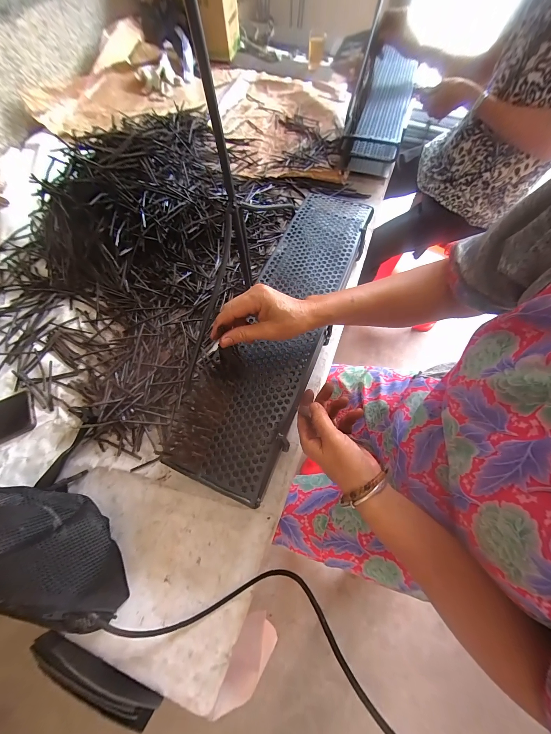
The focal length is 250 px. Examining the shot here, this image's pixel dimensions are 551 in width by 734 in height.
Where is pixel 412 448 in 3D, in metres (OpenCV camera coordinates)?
(0.183, 0.109, 0.336)

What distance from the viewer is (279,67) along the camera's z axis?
1075 millimetres

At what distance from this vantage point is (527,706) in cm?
20.6

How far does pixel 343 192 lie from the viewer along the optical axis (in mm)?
692

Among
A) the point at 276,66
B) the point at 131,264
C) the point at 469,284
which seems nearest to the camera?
the point at 469,284

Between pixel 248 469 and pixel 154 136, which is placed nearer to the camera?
pixel 248 469

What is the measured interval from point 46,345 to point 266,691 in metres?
1.09

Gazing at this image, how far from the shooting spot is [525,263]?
225 millimetres

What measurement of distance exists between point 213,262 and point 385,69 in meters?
0.90

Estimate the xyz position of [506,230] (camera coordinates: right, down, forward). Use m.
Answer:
(0.230, -0.136, 0.250)

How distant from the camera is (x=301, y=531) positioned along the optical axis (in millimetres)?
412

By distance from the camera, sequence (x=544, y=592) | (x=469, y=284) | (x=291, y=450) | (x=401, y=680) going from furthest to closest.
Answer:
1. (x=401, y=680)
2. (x=291, y=450)
3. (x=469, y=284)
4. (x=544, y=592)

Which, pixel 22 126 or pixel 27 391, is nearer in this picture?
pixel 27 391

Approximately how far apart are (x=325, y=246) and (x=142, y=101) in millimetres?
937

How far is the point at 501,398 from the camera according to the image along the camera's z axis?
0.766 feet

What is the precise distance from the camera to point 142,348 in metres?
0.47

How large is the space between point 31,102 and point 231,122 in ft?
1.84

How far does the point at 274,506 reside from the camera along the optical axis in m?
0.37

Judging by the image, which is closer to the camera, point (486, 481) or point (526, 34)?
point (486, 481)

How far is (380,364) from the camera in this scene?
1.18 meters

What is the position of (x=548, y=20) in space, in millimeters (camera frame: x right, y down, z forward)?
(578, -733, 532)

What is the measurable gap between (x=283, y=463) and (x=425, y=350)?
3.266ft

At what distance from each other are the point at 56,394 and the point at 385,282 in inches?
22.81
